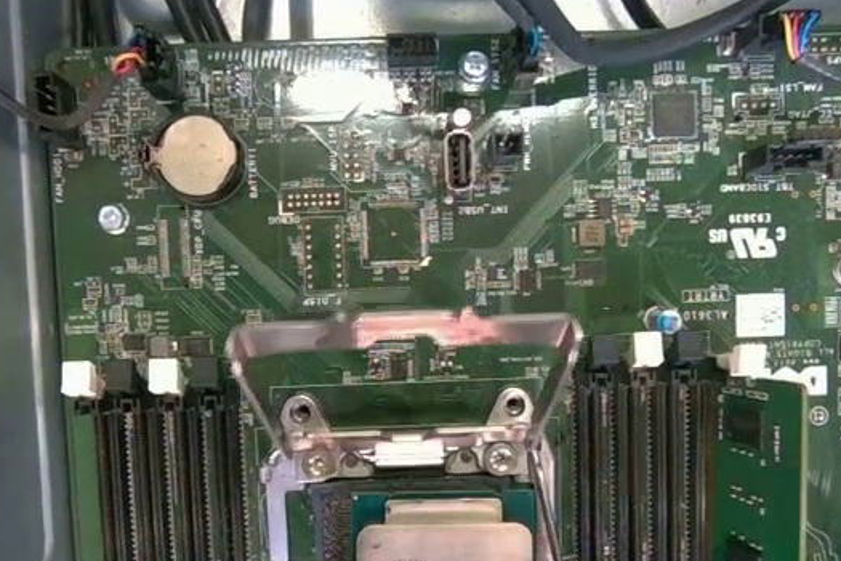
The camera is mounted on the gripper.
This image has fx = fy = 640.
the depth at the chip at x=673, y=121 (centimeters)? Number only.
16.4
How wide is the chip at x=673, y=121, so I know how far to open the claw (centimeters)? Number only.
1.2
